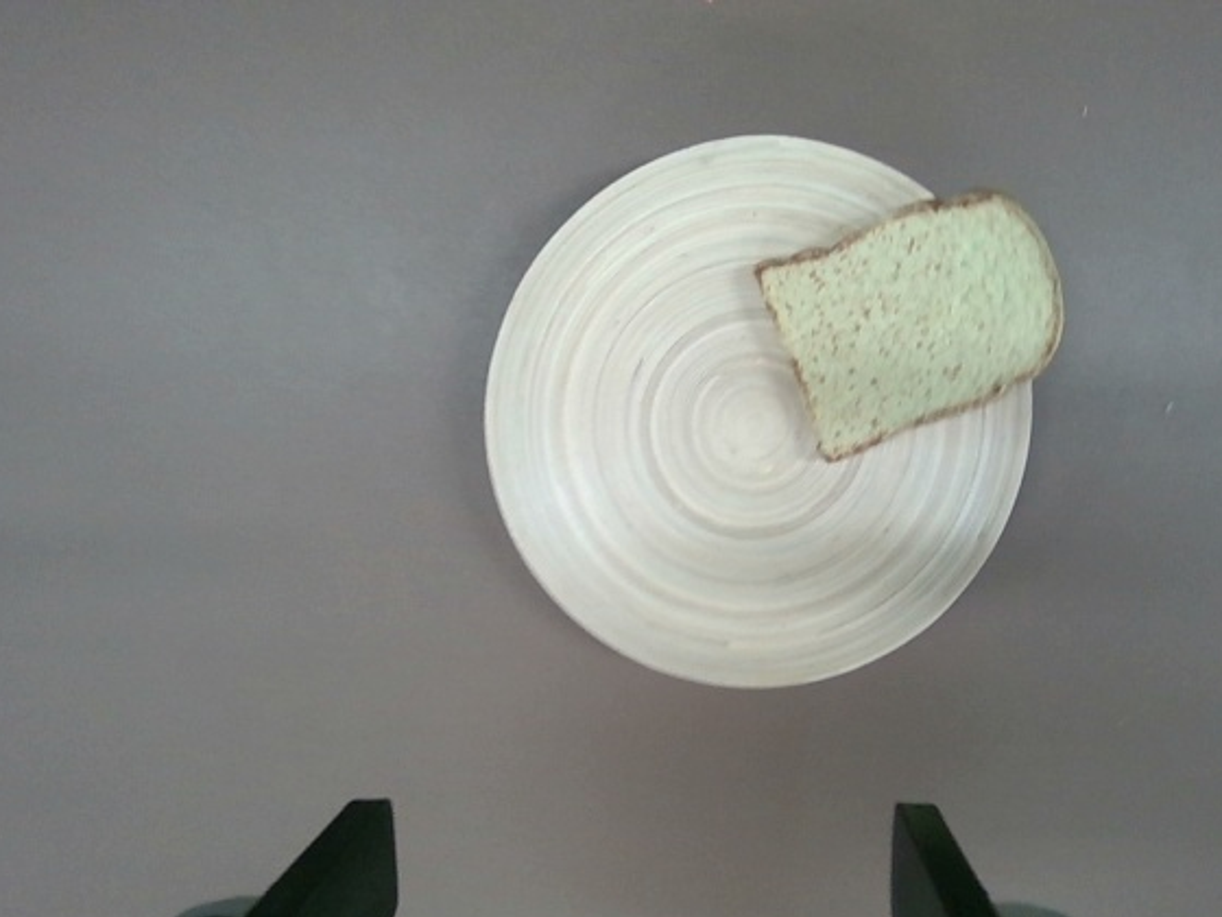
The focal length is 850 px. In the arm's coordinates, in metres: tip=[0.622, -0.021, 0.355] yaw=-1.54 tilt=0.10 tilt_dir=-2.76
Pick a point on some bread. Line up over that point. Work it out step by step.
Bread: pixel (919, 322)
Spot straight below the gripper: (658, 534)
Gap right in the picture ≈ 0.142 m
Gap up in the picture ≈ 0.117 m
Picture right, in the arm's axes = (cos(yaw), sin(yaw)) = (cos(-1.54), sin(-1.54)) = (0.031, -1.000)
Picture up, in the arm's axes = (-sin(yaw), cos(yaw)) = (1.000, 0.031)
Move = gap right · picture right + gap up · picture up = 0.142 · (0.031, -1.000) + 0.117 · (1.000, 0.031) = (0.121, -0.138) m
Target = tip + move = (0.622, -0.021) + (0.121, -0.138) = (0.743, -0.159) m
Length of the move = √(0.121² + (-0.138)²) = 0.184 m
Lined up before moving (within 0.02 m)? 0.184 ≥ 0.02, so no
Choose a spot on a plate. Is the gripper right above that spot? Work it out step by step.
Plate: pixel (690, 501)
Spot straight below the gripper: (658, 534)
Gap right in the picture ≈ 0.020 m
Gap up in the picture ≈ 0.018 m
Picture right, in the arm's axes = (cos(yaw), sin(yaw)) = (cos(-1.54), sin(-1.54)) = (0.031, -1.000)
Picture up, in the arm's axes = (-sin(yaw), cos(yaw)) = (1.000, 0.031)
Move = gap right · picture right + gap up · picture up = 0.020 · (0.031, -1.000) + 0.018 · (1.000, 0.031) = (0.019, -0.019) m
Target = tip + move = (0.622, -0.021) + (0.019, -0.019) = (0.641, -0.040) m
Length of the move = √(0.019² + (-0.019)²) = 0.027 m
Lined up (within 0.02 m)? 0.027 ≥ 0.02, so no
